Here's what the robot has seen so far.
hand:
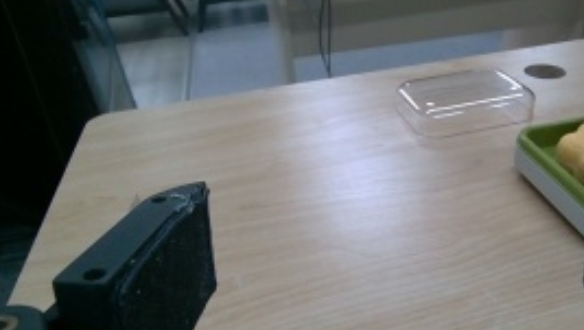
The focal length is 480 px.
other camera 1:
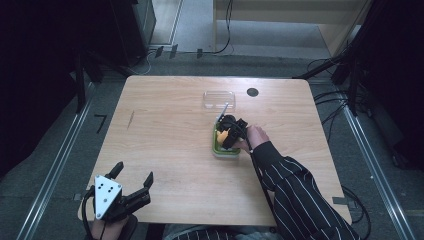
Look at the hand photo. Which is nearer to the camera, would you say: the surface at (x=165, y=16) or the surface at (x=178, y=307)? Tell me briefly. The surface at (x=178, y=307) is nearer the lens.
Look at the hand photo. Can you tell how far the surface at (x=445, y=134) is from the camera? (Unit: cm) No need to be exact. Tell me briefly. Somewhere near 46 cm.
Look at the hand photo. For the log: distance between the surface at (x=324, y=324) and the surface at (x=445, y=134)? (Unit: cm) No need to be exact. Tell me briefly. About 26 cm apart.
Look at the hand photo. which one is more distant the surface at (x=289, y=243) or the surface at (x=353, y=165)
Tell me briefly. That would be the surface at (x=353, y=165).
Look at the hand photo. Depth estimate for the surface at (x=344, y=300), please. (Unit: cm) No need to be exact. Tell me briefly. Depth: 29 cm.
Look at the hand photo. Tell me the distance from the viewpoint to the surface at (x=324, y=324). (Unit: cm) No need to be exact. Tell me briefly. Somewhere near 28 cm.
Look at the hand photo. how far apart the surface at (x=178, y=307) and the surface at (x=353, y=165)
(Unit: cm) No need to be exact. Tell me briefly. It's about 36 cm.
